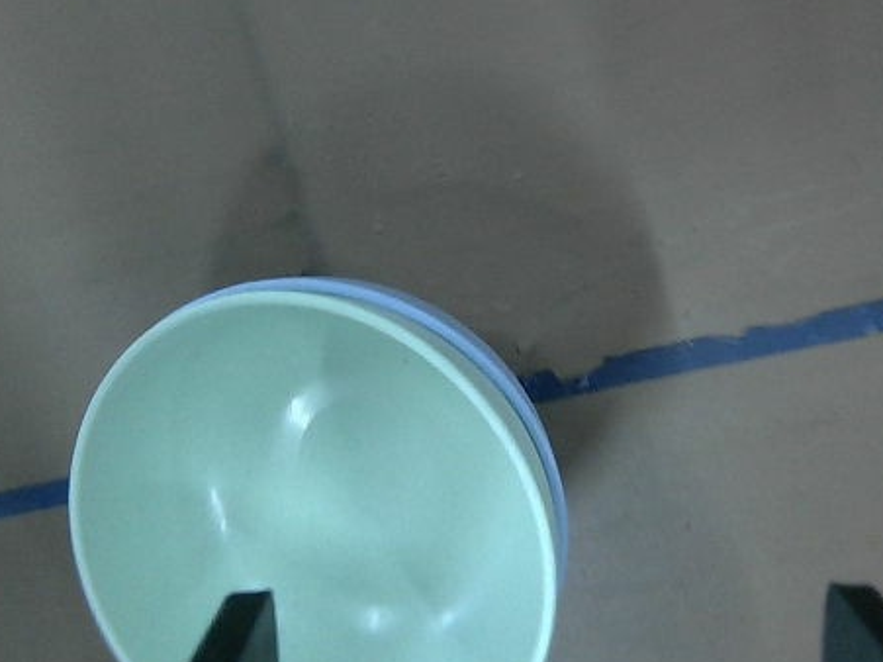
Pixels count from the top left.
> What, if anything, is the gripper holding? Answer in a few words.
Nothing that can be seen.
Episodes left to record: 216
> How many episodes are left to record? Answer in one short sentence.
There are 216 episodes left to record.
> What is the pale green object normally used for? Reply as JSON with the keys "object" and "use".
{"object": "bowl", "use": "holding or serving food"}
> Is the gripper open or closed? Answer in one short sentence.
The gripper is open.
> 90 millimetres forward along the gripper axis — would that still leave it short of the green bowl near [308, 516]? (yes/no)
Yes
> hmm, the green bowl near [308, 516]... left of my hand or right? Tell me briefly.
Easy: left.
